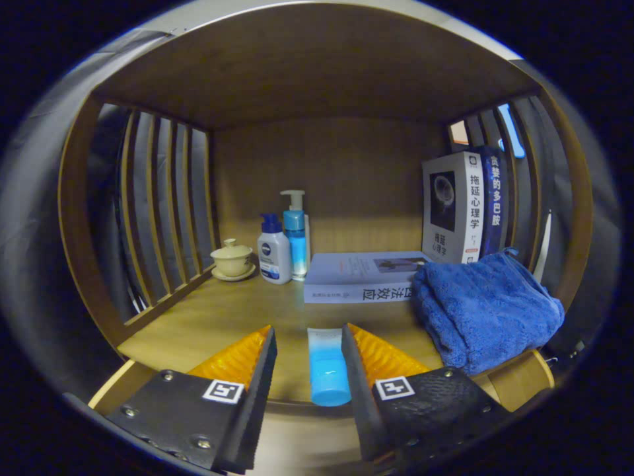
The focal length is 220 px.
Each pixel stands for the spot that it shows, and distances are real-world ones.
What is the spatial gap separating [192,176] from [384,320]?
46.4 cm

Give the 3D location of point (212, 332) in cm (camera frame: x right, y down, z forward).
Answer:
(-13.3, 13.8, 23.0)

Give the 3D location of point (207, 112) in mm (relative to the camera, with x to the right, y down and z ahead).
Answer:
(-208, -283, 312)

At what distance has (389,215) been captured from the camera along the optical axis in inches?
17.79

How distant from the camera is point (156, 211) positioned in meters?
0.276

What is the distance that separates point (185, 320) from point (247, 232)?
0.271 meters

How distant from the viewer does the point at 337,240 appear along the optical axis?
468 millimetres

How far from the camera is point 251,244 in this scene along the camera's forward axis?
1.567 ft

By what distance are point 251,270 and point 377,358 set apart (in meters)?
0.355

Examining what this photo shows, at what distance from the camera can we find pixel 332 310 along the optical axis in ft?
0.946

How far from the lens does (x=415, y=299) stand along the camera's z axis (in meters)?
0.277

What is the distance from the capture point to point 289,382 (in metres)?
0.156

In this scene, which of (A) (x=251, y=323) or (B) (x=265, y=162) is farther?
(B) (x=265, y=162)

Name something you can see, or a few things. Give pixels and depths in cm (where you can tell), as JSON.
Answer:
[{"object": "cream lidded cup", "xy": [232, 260], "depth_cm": 37.4}, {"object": "pale flat-lying book", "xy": [361, 277], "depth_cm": 32.5}, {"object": "folded blue towel", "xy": [483, 317], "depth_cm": 14.3}, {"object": "blue-and-white plastic tube", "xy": [327, 367]}, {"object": "desk", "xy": [199, 324], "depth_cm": 24.4}]

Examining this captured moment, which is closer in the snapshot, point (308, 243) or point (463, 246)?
point (463, 246)

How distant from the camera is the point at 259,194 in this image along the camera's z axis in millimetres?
454

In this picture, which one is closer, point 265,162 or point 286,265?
point 286,265

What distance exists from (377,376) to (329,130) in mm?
484
